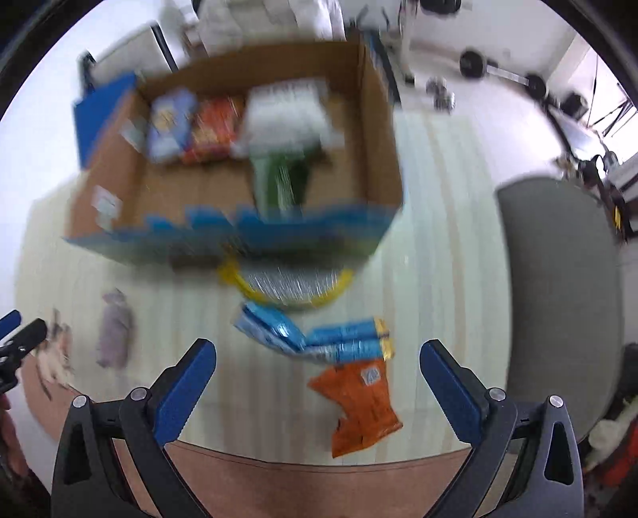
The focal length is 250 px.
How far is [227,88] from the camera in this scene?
251 mm

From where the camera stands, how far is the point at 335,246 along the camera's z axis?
0.204m

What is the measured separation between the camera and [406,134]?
0.275m

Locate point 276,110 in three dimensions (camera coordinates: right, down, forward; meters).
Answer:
(-0.042, -0.164, 0.212)

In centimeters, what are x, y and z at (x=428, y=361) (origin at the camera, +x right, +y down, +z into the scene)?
(4.8, 3.9, 9.3)

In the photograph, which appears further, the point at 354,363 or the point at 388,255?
the point at 388,255

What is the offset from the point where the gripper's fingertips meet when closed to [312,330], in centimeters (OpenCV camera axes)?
(-0.6, 2.2, 10.6)

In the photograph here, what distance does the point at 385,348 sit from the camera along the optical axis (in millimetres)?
215

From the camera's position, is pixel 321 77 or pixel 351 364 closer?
pixel 351 364

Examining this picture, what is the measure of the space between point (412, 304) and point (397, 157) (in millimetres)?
152

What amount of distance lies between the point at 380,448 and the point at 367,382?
0.097 metres

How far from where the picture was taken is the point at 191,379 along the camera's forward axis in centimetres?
7.8

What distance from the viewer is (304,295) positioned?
23.6cm

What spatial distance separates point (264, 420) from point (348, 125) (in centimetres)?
36.1

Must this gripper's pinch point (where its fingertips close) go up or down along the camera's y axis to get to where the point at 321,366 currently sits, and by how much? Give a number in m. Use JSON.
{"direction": "down", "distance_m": 0.060}

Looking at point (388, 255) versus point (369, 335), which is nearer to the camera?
point (369, 335)

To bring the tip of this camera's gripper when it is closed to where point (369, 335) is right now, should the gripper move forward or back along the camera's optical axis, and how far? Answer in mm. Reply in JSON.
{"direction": "forward", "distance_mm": 91}

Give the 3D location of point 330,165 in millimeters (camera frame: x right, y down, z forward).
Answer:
(15, -119, 262)

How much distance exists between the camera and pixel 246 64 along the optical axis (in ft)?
0.716

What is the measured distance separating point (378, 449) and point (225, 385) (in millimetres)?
184

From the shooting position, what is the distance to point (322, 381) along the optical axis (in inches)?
8.52

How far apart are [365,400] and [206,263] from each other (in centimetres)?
21.7

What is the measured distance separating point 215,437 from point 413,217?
1.127 feet

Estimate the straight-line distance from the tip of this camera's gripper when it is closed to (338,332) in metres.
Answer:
0.099

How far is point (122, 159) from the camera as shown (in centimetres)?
23.4
